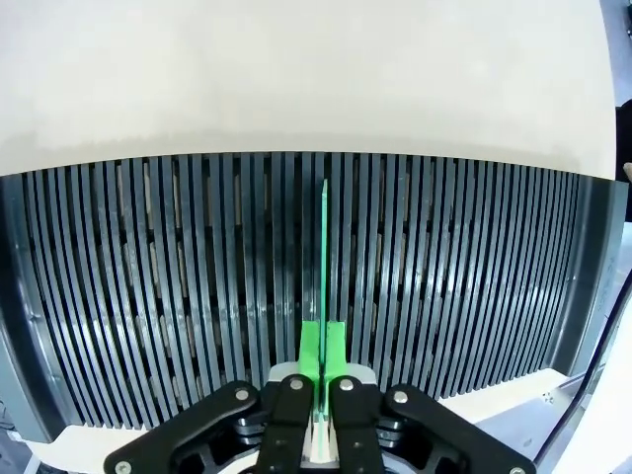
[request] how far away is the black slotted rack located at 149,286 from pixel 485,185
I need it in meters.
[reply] 0.213 m
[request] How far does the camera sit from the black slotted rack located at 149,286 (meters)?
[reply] 0.180 m
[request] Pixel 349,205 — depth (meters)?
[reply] 0.192 m
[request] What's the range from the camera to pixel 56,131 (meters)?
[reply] 0.166 m
